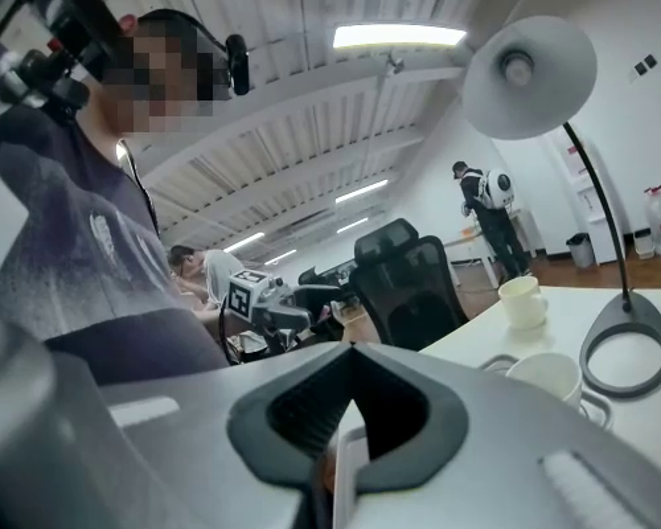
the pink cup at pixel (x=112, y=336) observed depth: No pink cup in this image.
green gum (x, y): No green gum in view.
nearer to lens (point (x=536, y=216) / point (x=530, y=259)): Point (x=536, y=216).
